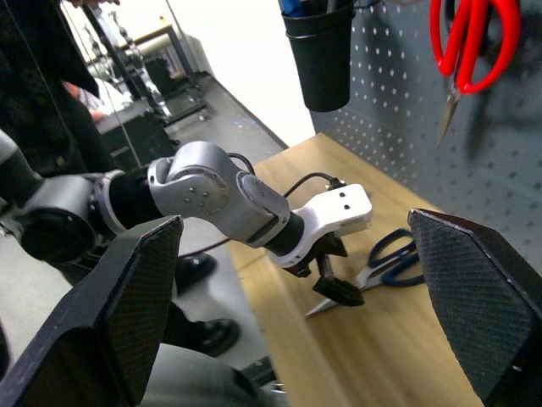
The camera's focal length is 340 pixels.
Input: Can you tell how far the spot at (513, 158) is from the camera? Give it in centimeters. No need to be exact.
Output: 30
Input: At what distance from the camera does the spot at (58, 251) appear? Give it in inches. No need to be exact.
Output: 11
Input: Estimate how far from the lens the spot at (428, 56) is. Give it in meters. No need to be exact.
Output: 0.33
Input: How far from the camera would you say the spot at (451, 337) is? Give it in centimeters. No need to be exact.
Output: 8
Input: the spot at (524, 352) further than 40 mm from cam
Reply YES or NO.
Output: YES
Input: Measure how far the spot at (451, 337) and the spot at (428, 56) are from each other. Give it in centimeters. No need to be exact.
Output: 33
